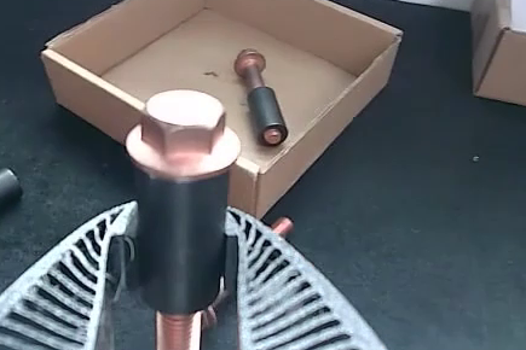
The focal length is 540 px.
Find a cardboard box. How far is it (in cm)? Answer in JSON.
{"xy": [178, 34], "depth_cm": 41.1}
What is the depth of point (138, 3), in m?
0.38
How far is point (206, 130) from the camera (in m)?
0.11
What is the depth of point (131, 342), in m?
0.23
